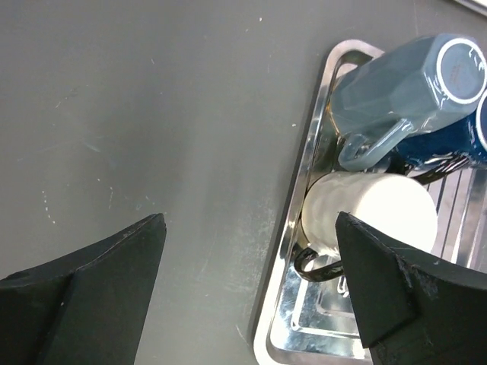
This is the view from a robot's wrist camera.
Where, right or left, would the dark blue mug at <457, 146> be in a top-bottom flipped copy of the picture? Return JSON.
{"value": "right"}
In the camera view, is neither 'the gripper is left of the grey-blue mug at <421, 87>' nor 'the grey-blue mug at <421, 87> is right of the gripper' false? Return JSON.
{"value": "yes"}
